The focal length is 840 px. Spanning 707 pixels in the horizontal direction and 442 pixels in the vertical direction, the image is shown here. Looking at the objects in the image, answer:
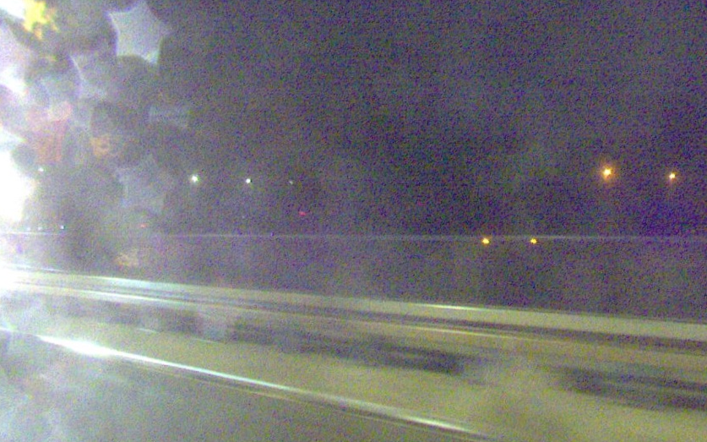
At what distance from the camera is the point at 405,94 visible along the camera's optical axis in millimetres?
2392

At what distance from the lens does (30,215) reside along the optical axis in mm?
65126

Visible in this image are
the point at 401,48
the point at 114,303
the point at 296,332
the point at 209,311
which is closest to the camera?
the point at 401,48

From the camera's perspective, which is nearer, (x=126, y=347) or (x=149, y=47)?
(x=149, y=47)

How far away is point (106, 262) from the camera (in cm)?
1798

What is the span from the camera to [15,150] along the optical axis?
77.9 meters

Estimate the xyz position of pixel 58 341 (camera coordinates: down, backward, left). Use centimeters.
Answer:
(150, -1101, 380)

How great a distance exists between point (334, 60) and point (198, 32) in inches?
17.4

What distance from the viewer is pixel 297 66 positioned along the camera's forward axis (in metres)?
2.52

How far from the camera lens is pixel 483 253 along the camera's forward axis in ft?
33.2

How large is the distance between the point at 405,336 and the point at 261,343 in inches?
116

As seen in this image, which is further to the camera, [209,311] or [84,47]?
[209,311]

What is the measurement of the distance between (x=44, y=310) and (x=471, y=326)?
30.4ft

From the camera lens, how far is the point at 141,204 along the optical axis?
7898cm

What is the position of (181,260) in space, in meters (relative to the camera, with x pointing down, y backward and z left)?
(0.71, -15.53, 3.15)

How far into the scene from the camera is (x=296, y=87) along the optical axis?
97.7 inches

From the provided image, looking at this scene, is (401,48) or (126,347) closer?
(401,48)

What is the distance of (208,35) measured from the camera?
8.45 feet

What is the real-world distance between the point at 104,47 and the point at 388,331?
15.6 ft

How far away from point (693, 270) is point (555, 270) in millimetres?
1587

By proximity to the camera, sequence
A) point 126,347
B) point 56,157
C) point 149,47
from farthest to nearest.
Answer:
point 56,157, point 126,347, point 149,47

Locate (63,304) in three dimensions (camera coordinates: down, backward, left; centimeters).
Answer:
(120, -1259, 427)

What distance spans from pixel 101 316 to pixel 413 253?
4.95 m
